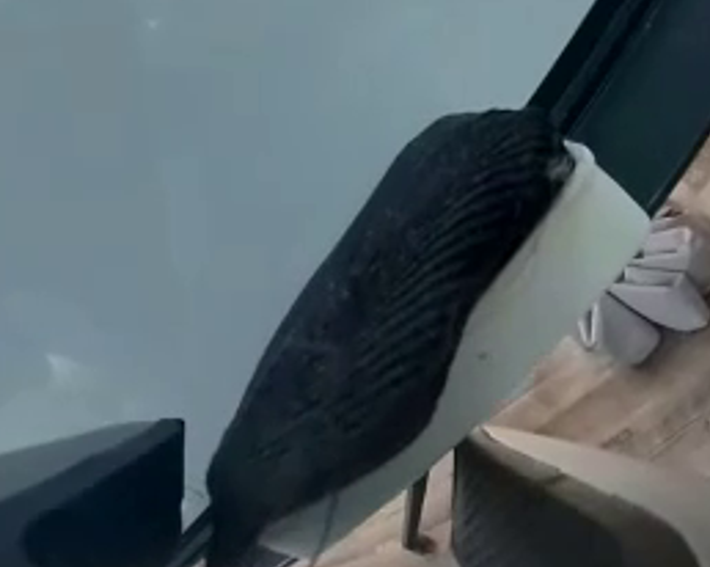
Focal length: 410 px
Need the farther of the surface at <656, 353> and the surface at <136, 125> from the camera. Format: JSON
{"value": "surface at <656, 353>"}
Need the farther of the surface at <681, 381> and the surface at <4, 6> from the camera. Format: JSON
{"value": "surface at <681, 381>"}
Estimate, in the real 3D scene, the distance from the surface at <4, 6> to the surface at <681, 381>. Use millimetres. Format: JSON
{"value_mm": 1009}
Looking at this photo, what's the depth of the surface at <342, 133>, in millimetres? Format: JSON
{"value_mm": 98}
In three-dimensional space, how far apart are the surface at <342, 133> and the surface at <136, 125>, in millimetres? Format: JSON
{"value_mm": 52}
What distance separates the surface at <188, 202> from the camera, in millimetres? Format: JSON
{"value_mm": 102}
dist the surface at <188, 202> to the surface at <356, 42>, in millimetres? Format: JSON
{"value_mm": 58}
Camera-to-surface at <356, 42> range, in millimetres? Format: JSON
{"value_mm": 86}
